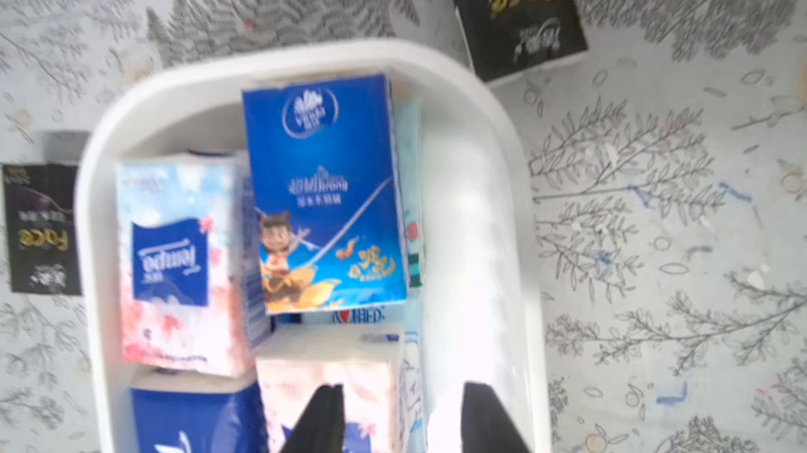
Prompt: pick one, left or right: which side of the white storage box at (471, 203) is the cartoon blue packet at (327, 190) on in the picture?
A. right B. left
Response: B

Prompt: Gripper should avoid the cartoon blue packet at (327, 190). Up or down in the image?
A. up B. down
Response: B

